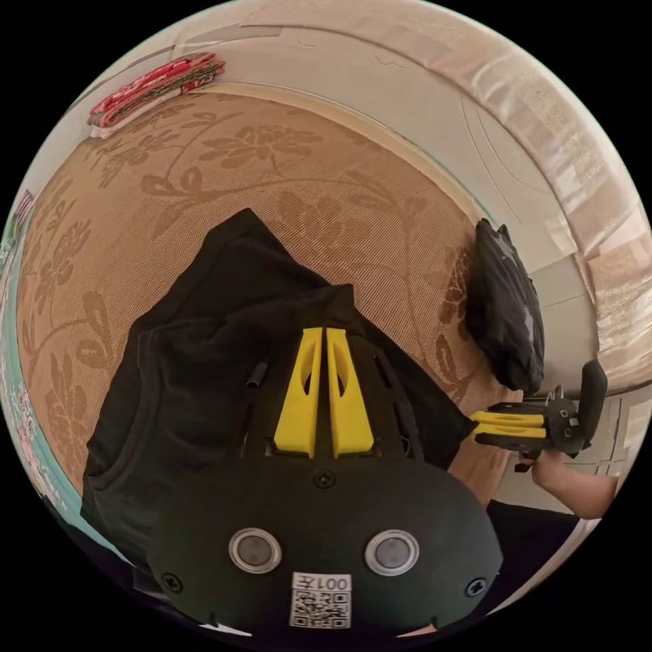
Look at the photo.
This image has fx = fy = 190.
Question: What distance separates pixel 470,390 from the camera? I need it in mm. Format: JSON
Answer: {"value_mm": 323}

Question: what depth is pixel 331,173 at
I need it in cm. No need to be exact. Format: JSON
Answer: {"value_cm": 27}

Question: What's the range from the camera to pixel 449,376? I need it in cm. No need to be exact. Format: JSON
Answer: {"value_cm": 30}

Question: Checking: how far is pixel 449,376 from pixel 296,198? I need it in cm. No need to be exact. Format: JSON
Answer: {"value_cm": 39}

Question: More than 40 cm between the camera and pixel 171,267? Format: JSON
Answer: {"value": false}

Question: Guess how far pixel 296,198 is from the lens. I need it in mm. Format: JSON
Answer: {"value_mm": 244}

